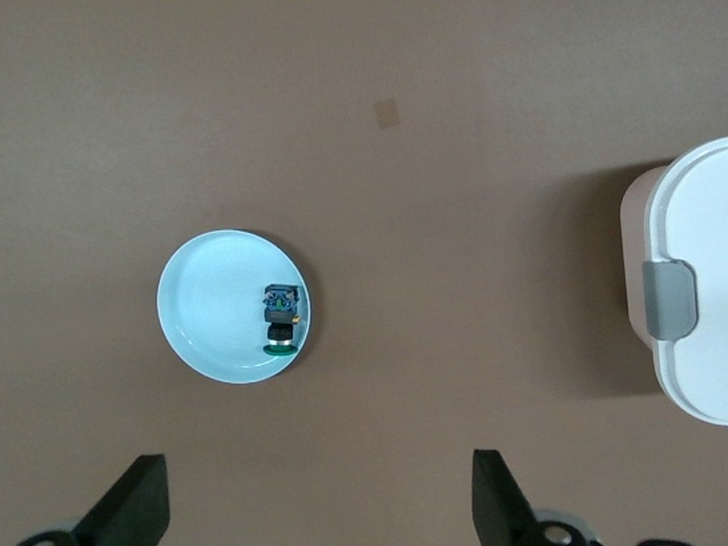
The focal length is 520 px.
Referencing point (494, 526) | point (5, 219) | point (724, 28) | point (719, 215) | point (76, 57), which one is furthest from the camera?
point (5, 219)

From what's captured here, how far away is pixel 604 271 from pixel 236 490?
52.3 cm

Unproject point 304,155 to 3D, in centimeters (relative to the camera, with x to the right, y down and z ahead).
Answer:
(-6.7, -13.1, 57.2)

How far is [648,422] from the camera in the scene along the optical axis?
1.938 ft

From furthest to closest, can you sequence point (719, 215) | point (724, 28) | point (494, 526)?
point (724, 28)
point (719, 215)
point (494, 526)

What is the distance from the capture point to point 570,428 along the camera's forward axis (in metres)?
0.602

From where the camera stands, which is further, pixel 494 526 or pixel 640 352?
pixel 640 352

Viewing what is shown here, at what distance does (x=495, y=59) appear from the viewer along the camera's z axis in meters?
0.532

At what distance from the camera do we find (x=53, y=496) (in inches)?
27.46

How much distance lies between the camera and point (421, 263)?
22.92 inches

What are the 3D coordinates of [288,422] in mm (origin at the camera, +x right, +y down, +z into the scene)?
(-94, 185, 638)

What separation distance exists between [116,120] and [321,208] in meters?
0.260

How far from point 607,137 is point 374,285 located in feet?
0.959

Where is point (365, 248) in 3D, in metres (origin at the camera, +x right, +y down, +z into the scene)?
(0.001, -0.028, 0.585)

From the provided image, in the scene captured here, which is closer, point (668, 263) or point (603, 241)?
point (668, 263)

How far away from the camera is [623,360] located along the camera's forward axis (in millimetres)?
580

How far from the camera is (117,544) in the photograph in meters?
0.118

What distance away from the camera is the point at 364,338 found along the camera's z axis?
60.7cm

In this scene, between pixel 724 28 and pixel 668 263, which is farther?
pixel 724 28

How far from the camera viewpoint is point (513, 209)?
22.05 inches

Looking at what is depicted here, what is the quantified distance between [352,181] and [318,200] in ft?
0.142

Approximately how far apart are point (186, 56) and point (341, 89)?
0.178 meters

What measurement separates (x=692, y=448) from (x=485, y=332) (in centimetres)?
27.1
